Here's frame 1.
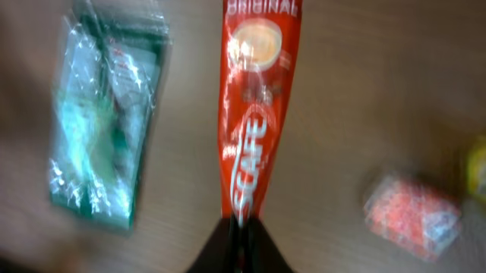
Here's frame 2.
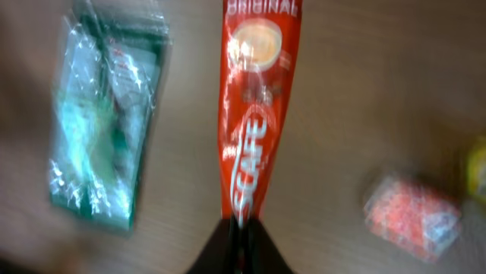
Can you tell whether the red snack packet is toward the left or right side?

right

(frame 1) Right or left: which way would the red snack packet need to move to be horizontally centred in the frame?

left

